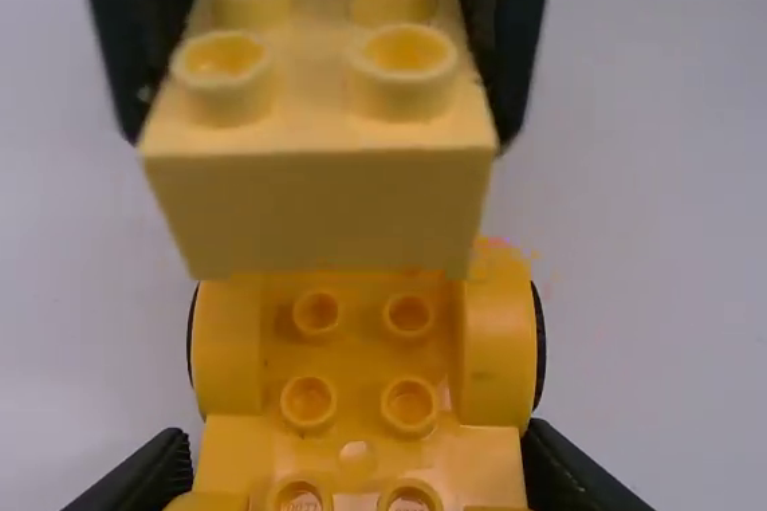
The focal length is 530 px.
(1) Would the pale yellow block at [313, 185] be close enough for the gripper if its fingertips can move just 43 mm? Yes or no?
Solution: No
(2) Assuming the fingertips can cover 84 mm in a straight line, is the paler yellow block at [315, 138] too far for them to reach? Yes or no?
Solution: No
